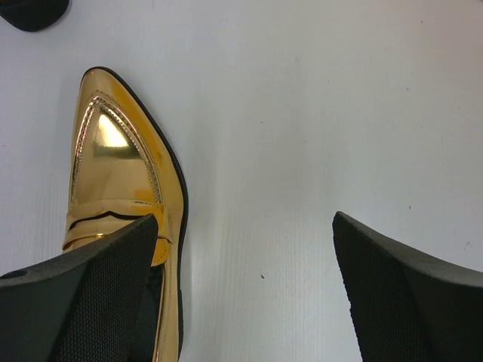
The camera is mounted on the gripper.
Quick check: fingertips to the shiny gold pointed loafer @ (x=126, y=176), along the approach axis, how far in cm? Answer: 8.1
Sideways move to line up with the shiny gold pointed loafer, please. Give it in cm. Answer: left: 9.9
